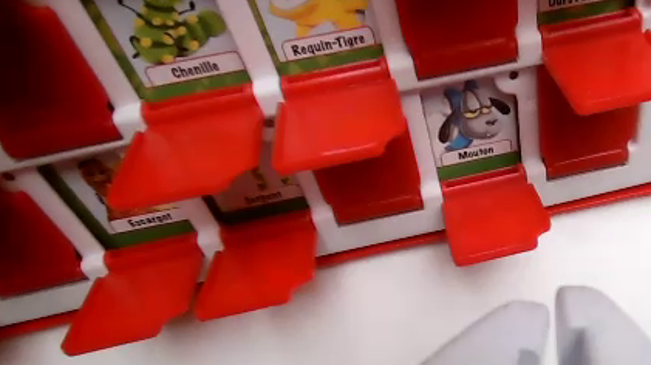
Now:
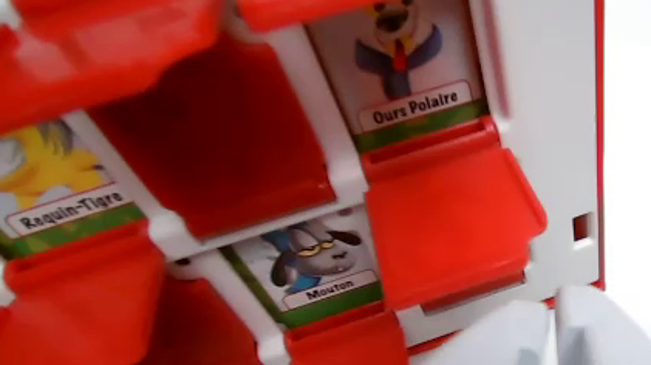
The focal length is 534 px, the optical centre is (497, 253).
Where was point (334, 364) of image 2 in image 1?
[480, 205]
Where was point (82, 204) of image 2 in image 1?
[337, 41]
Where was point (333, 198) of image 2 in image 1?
[515, 58]
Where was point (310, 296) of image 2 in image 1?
[460, 156]
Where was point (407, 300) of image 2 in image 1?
[592, 105]
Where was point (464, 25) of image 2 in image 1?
out of view
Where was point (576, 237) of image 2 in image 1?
out of view
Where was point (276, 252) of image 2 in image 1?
[448, 110]
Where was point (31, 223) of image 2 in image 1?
[298, 51]
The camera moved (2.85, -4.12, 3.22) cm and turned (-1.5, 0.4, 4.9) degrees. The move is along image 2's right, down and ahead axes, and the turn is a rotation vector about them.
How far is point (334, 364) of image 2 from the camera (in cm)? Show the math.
Match in image 1: (480, 205)
Lens distortion: small
Without the rotation = (480, 205) rotated by (1.5, -0.4, -4.9) degrees = (472, 193)
Parallax in y = 193 - 364 = -171 px
Pixels from centre = 193 - 253 = -60 px
Depth = (focal length × move down - pixels from centre × move ahead) / parallax = (534 × (-4.12) - (-60) × 3.22) / (-171) = (-2200.08 - (-193.2)) / (-171) = -2006.88 / (-171) = 11.7 cm
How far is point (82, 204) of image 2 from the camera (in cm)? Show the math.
Match in image 1: (337, 41)
Lens distortion: small
Without the rotation = (337, 41) rotated by (1.5, -0.4, -4.9) degrees = (313, 39)
Parallax in x = 313 - 82 = 231 px
Pixels from centre = 313 - 497 = -184 px
Depth = (focal length × move right - pixels from centre × move ahead) / parallax = (534 × 2.85 - (-184) × 3.22) / 231 = (1521.9 - (-592.48)) / 231 = 2114.38 / 231 = 9.2 cm
